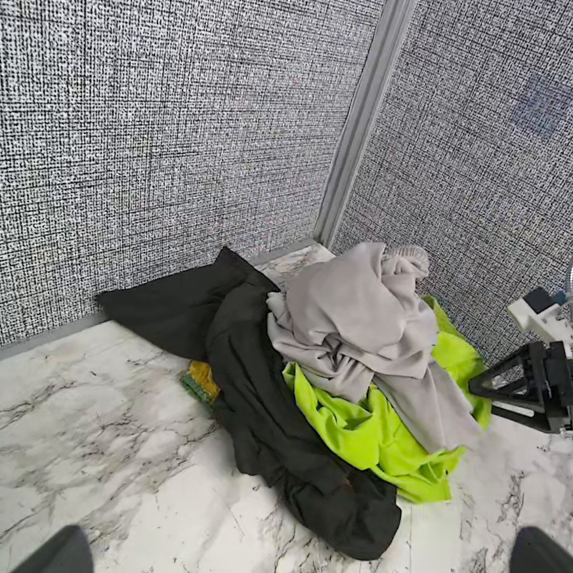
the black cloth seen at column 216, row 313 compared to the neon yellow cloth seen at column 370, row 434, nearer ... The neon yellow cloth
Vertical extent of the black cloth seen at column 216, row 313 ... 3 in
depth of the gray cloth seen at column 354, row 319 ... 18 in
